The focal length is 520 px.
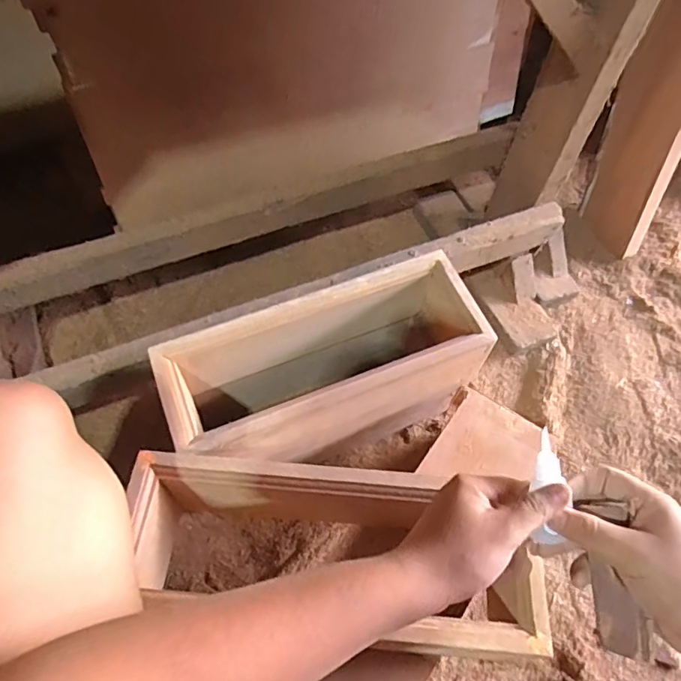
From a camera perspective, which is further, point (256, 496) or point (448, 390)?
point (448, 390)

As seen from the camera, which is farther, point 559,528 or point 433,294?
point 433,294

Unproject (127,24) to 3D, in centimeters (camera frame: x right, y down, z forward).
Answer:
(-26.9, -40.0, 66.2)

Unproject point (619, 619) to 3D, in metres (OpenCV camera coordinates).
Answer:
(0.196, 0.195, 0.367)

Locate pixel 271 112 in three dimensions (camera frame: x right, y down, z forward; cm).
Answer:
(-10.7, -35.4, 81.0)

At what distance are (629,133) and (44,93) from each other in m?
1.018

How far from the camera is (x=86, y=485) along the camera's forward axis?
1.183 feet

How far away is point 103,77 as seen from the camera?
26.30 inches

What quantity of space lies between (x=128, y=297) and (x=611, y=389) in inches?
32.77

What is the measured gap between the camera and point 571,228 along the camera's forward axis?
1011mm

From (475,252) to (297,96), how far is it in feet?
1.208

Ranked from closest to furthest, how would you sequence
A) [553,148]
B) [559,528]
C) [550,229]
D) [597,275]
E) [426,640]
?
[559,528], [426,640], [553,148], [550,229], [597,275]

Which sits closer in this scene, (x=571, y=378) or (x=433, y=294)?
(x=433, y=294)

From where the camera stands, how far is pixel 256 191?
0.850m

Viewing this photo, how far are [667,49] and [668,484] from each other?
2.085 feet

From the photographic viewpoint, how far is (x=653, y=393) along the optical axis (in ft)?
2.828

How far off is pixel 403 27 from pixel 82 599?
839 millimetres

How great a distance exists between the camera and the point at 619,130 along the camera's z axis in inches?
33.96

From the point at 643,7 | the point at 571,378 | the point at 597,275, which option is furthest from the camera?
the point at 597,275

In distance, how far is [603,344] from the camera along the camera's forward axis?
90.6 centimetres

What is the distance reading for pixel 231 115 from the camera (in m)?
0.792

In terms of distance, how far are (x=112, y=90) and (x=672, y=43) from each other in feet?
2.516

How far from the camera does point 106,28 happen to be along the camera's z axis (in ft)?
2.112
